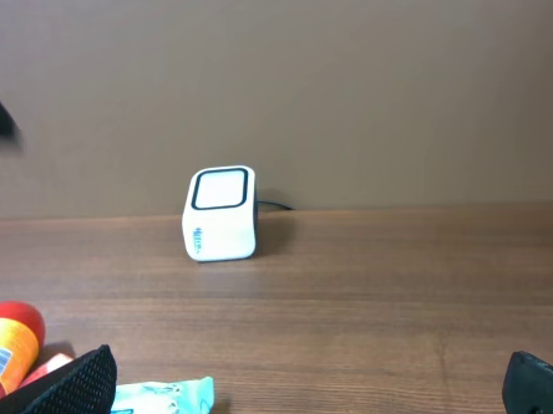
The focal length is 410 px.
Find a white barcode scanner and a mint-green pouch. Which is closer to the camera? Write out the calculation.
White barcode scanner: pixel (218, 219), depth ≈ 50.0 cm
Mint-green pouch: pixel (160, 409), depth ≈ 27.4 cm
Depths: 27.4 < 50.0
Closer to the camera: mint-green pouch
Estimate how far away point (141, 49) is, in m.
0.56
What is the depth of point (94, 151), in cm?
63.5
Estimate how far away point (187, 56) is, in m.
0.56
